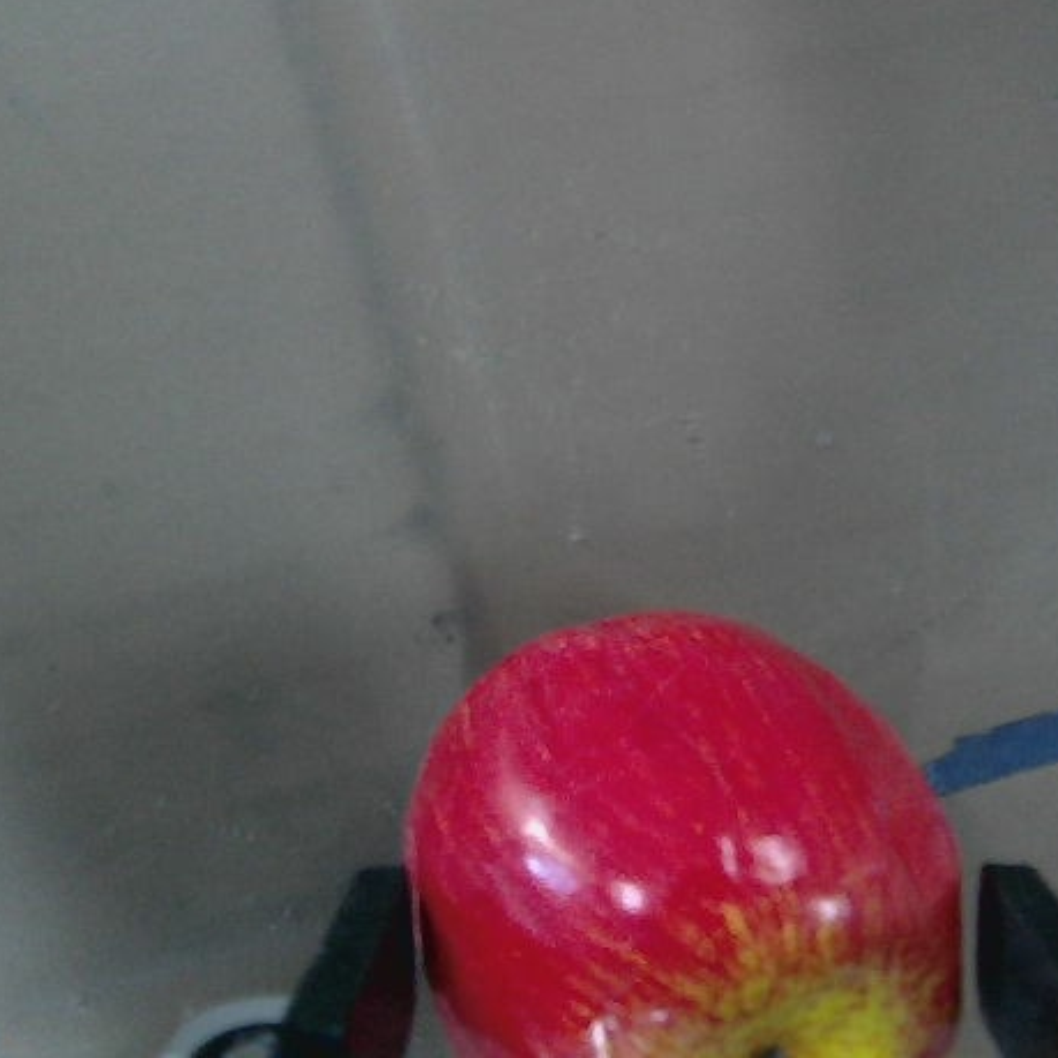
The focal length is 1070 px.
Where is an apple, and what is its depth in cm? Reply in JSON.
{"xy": [683, 851], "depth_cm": 12.4}
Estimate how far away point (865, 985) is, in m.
0.128
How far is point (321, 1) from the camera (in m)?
0.170
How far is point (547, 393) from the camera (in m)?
0.182
